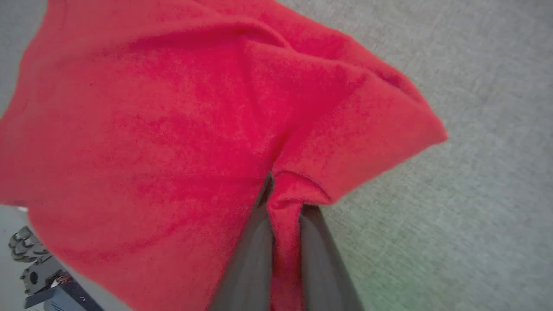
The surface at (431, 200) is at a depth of 9 cm.
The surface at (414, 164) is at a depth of 9 cm.
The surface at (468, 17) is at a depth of 9 cm.
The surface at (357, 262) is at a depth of 9 cm.
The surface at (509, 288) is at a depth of 8 cm.
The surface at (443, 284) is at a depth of 9 cm.
